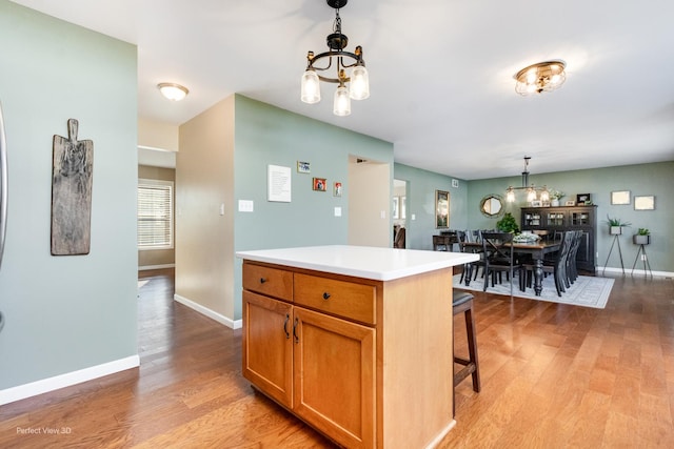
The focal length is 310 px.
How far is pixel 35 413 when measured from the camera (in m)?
1.67

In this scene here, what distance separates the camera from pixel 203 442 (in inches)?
56.4

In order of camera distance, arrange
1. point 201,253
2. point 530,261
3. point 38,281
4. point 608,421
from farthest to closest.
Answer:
point 530,261
point 201,253
point 38,281
point 608,421

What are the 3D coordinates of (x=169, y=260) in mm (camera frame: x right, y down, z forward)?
(-3716, 792, 6887)

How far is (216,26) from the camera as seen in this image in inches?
79.2

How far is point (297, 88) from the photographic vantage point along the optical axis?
2.90 metres

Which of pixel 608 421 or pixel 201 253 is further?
pixel 201 253

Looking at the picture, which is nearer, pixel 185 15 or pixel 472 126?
pixel 185 15

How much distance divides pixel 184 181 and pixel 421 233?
505cm

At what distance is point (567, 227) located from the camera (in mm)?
6719

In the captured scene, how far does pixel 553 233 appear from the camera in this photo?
6402 millimetres

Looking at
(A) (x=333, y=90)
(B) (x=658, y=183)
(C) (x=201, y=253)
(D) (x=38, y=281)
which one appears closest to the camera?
(D) (x=38, y=281)

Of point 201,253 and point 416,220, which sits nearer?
point 201,253

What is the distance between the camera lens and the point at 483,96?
10.0 ft

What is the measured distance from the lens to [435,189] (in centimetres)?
758

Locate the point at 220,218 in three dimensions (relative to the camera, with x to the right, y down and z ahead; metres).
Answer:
(-1.21, -0.07, 3.23)

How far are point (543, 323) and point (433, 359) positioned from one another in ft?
7.84

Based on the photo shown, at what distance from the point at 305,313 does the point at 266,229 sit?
6.54 feet

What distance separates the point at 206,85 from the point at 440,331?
9.27ft

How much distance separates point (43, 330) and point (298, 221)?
2255 millimetres

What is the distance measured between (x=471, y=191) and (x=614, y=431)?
7.96 meters

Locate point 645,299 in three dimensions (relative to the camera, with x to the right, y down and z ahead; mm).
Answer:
(4086, 992, 4129)

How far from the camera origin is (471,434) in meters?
1.48
